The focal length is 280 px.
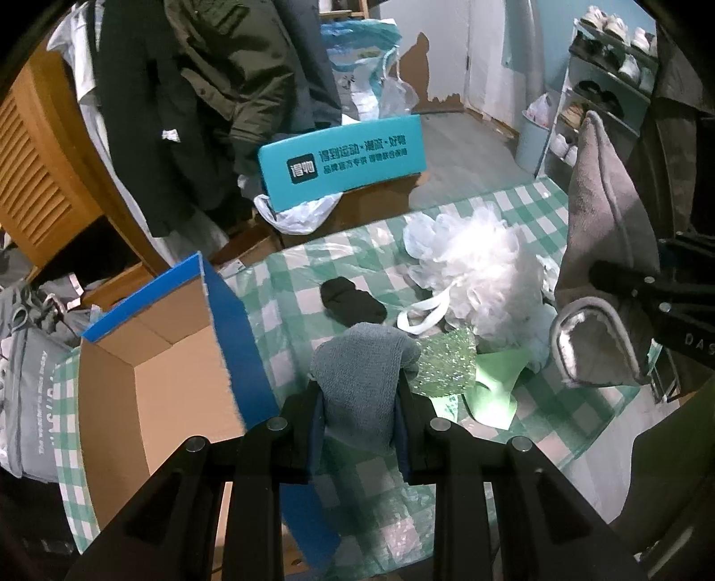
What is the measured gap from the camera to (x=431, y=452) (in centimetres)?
7.0

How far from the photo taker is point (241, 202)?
790 millimetres

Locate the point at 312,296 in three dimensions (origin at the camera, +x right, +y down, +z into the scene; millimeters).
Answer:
(-53, -6, 330)

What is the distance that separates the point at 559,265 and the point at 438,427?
1.370ft

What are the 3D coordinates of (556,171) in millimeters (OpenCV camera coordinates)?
(938, -606, 919)

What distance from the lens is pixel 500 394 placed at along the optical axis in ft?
0.77

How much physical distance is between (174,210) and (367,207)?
0.43 meters

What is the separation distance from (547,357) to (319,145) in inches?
19.55

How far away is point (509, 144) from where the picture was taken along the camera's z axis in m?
1.23

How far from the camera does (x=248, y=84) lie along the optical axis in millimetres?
344

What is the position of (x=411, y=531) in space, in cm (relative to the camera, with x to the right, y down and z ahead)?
(5.2, 21.6, 18.5)

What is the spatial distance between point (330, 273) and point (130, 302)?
25.6cm

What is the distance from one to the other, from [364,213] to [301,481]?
2.000 ft

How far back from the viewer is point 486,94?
1.23 m

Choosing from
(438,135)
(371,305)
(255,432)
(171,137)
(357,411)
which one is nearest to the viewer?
(255,432)

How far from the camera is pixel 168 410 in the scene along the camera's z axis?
27.7 cm

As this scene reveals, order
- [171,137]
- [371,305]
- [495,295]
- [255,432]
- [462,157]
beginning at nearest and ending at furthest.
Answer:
[255,432]
[495,295]
[371,305]
[171,137]
[462,157]

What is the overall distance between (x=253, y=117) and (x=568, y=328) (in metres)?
0.52

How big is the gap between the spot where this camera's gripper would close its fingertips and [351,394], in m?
0.04

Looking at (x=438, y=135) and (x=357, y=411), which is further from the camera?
(x=438, y=135)

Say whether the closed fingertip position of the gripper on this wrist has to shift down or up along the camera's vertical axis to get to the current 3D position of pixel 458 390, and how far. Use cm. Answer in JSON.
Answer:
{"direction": "down", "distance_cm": 4.1}

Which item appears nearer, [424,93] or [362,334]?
[362,334]

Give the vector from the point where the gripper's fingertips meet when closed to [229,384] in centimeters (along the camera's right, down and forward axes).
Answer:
(-8.9, 2.3, 4.1)

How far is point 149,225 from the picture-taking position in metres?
0.45

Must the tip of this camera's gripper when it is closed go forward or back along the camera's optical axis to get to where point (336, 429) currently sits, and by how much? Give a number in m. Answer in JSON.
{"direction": "back", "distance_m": 0.031}

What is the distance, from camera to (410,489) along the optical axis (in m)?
0.21

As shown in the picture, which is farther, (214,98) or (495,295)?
(214,98)
